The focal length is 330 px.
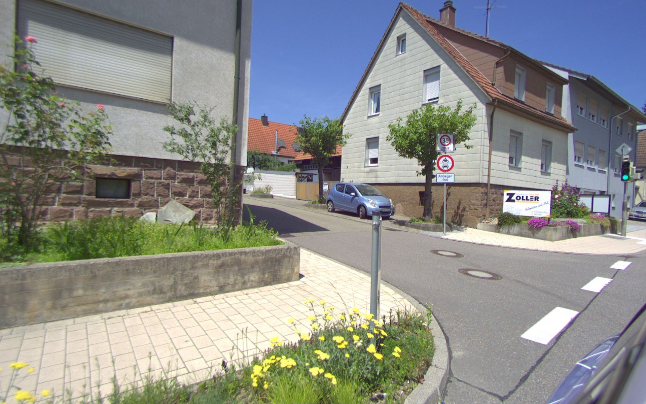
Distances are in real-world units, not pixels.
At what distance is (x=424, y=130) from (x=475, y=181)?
3720 millimetres

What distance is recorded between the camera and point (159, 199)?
649cm

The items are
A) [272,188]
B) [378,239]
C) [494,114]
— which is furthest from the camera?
[272,188]

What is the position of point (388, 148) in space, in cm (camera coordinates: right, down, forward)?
(360, -247, 1730)

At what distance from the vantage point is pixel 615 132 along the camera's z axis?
2267cm

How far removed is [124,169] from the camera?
6115mm

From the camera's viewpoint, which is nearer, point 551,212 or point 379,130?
point 551,212

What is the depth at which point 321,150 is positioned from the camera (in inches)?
680

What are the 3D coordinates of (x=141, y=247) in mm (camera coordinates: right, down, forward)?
(-2240, 604, 4214)

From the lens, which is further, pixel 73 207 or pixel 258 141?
pixel 258 141

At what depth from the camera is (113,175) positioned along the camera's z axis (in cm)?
601

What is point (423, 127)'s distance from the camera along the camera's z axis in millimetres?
11685

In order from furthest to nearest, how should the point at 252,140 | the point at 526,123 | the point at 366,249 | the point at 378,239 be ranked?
the point at 252,140 > the point at 526,123 > the point at 378,239 > the point at 366,249

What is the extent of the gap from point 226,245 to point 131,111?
334 cm

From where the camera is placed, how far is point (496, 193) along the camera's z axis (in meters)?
13.8

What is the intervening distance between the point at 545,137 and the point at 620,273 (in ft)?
37.6

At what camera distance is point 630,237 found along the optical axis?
43.8 ft

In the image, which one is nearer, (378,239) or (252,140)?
(378,239)

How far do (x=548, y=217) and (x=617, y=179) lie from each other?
15308 mm

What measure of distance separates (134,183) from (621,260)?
37.2ft

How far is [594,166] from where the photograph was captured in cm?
2068

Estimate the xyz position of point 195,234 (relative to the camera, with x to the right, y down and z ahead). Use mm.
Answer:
(-2017, 573, 5495)

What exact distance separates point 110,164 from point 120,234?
2.56m
